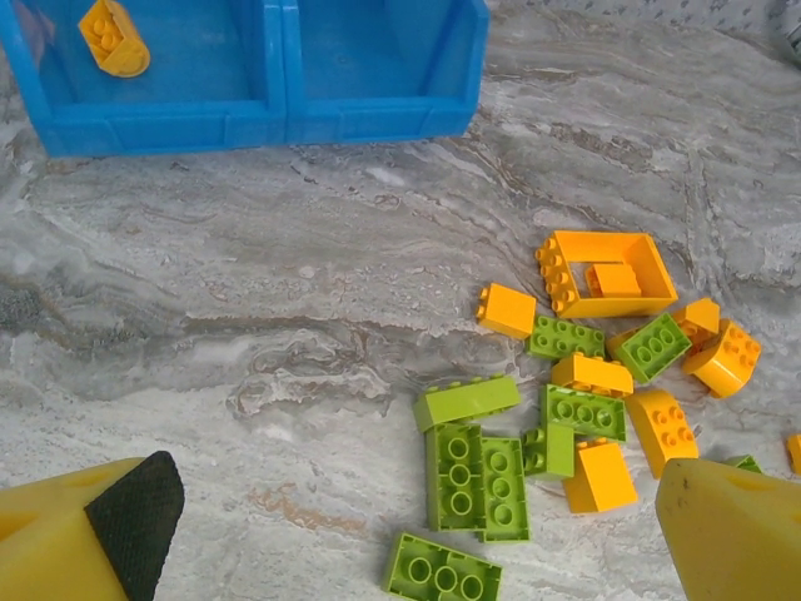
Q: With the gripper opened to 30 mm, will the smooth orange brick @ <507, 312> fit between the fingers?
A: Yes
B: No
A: B
